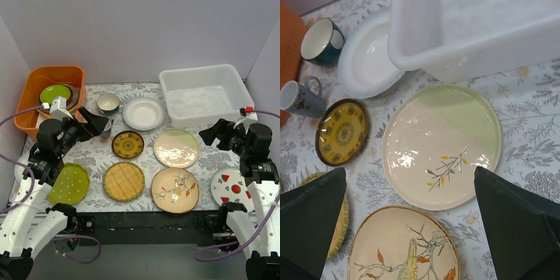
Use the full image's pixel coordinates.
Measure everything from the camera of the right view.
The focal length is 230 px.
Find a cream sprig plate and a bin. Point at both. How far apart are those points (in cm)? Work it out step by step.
Cream sprig plate: pixel (441, 145), depth ~ 37.6 cm
Bin: pixel (488, 41), depth ~ 25.1 cm
Difference across the image ~ 12.3 cm
Depth difference = 37.6 - 25.1 = 12.5 cm
Distance = sqrt(difference across the image**2 + depth difference**2) = sqrt(12.3**2 + 12.5**2) = 17.5 cm
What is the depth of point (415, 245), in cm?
35.2
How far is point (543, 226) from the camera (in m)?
0.071
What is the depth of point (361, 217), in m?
0.428
